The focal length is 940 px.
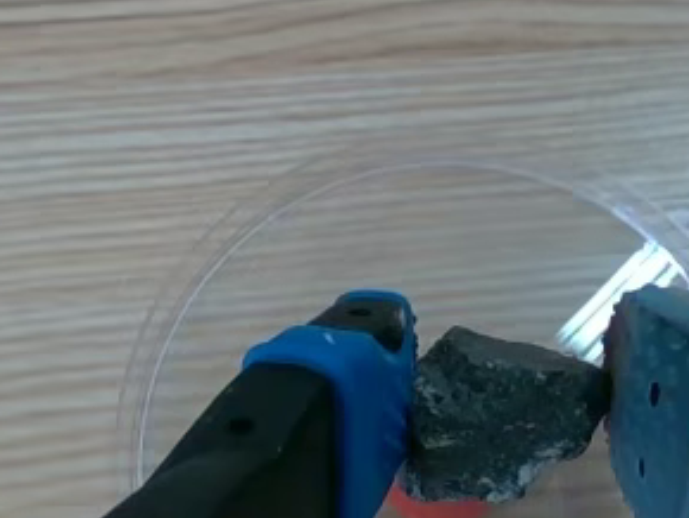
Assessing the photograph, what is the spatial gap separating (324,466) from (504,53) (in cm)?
8.4

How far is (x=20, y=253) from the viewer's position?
0.525 feet

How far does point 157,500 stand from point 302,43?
10.0 centimetres

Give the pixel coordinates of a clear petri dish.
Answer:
(196, 319)

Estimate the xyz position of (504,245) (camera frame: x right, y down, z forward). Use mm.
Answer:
(26, -2, 151)

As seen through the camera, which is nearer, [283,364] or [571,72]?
[283,364]

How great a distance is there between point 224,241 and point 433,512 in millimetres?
56

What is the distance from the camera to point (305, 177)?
160 millimetres

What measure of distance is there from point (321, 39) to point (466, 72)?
1.04 inches

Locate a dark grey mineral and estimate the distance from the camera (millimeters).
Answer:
(492, 419), 138 millimeters

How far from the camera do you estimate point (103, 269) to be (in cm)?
15.7

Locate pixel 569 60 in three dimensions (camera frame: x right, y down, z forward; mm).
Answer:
(39, -34, 162)

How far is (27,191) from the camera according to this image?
0.538ft

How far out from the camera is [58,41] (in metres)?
0.174

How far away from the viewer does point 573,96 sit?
0.160m

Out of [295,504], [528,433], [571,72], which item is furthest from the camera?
[571,72]

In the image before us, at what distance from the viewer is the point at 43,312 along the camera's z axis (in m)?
0.156

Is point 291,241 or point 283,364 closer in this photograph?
point 283,364

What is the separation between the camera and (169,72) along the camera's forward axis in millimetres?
170
